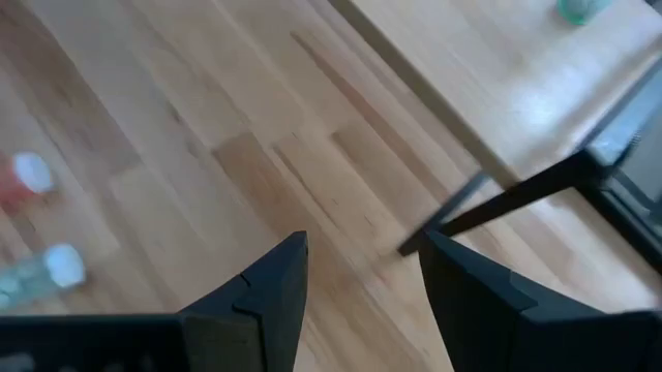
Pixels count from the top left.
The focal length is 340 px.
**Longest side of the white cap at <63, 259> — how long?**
0.030 m

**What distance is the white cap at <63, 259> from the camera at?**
0.206 m

